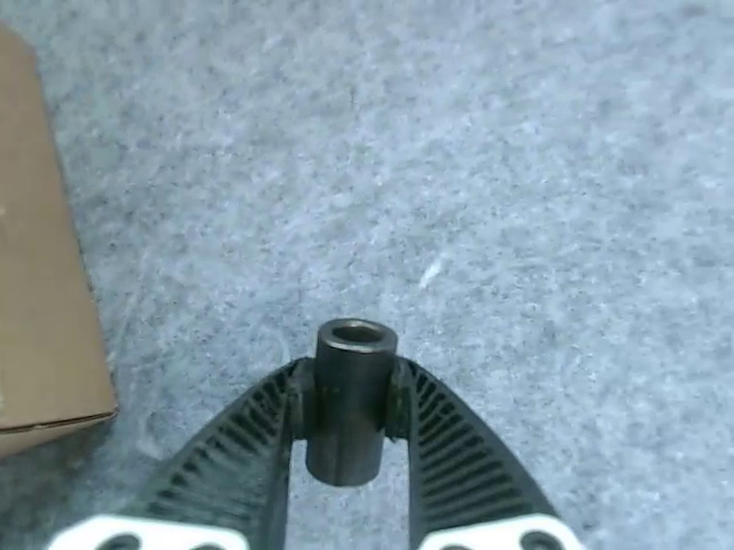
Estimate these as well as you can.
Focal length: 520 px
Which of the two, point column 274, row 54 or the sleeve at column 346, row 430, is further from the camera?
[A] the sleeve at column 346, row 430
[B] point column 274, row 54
[B]
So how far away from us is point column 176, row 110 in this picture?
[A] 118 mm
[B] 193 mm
[B]
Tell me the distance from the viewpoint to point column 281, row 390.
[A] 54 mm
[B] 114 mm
[B]
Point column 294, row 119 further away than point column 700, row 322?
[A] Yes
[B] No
[A]
